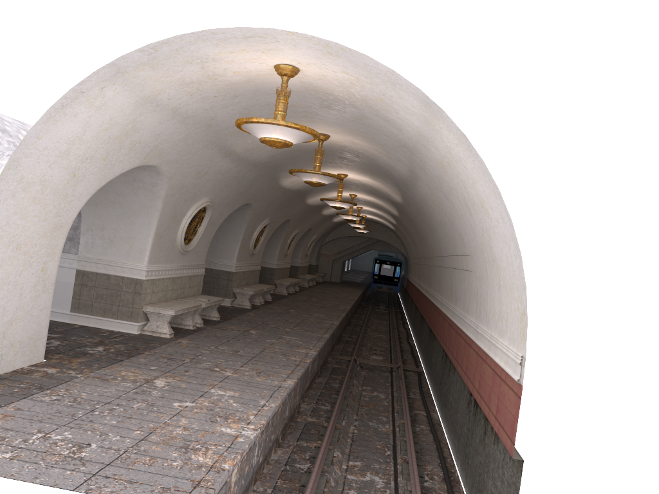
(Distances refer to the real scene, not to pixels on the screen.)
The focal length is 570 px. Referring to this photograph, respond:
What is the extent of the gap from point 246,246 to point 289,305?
279cm

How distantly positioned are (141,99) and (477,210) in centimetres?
419

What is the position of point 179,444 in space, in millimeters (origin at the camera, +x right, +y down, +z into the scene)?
(-1374, 1804, 5220)

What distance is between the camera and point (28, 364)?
710 cm

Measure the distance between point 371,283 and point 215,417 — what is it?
34.5 metres

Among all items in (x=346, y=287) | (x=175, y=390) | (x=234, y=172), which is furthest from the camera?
(x=346, y=287)

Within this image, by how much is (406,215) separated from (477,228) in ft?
34.0

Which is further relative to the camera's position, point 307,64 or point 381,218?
point 381,218

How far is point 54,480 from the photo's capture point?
417cm

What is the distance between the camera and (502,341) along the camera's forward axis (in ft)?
20.4

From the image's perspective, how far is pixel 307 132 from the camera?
6.45 meters

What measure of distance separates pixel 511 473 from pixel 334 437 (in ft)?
12.6

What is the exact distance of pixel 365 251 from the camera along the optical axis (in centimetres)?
3674

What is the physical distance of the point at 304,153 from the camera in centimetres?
1223

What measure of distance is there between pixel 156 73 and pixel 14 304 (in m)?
3.15

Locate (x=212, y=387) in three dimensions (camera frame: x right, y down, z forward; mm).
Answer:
(-1495, 1800, 7306)

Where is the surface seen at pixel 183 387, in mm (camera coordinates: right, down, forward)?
(-1824, 1752, 7111)

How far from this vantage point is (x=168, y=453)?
4980 mm

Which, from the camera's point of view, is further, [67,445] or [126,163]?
[126,163]

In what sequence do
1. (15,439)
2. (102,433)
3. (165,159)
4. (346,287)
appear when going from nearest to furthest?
1. (15,439)
2. (102,433)
3. (165,159)
4. (346,287)

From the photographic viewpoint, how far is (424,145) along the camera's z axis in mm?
7270

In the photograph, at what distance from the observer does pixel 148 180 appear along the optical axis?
945cm

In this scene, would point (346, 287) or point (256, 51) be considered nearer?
point (256, 51)
